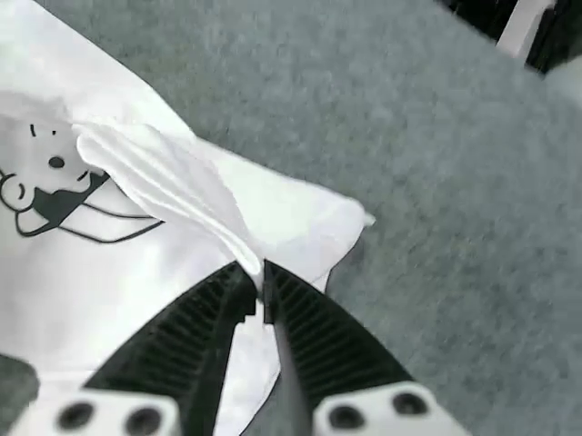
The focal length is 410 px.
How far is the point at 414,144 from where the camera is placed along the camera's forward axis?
317mm

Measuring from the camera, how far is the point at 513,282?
32.5 cm

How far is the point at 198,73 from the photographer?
0.982 ft

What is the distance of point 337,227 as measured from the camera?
27.1cm

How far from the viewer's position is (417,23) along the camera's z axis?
0.326 m

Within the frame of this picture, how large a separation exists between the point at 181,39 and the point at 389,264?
22.4 centimetres

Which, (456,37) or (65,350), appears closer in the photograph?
(65,350)

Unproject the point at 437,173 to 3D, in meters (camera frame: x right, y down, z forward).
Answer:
(0.117, -0.031, 0.318)

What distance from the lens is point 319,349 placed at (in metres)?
0.094

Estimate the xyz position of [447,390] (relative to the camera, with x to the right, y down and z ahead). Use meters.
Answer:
(0.120, 0.132, 0.308)

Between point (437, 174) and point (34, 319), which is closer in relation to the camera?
point (34, 319)

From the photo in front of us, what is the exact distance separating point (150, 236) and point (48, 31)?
13.1cm

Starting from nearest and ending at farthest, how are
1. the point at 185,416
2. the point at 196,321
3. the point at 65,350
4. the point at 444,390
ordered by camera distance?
the point at 185,416 → the point at 196,321 → the point at 65,350 → the point at 444,390

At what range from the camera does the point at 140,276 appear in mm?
252

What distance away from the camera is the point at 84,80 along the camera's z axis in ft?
0.772

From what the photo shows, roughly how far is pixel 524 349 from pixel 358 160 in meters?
0.197

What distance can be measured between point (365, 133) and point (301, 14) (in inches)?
4.00

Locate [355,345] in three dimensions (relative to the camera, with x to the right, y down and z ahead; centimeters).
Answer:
(1.6, 3.0, 9.5)

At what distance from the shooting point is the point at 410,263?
309mm

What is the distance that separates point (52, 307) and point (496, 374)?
0.317 meters

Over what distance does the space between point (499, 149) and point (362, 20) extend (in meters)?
0.148

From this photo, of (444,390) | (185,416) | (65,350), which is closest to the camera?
(185,416)

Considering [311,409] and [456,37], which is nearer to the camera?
[311,409]
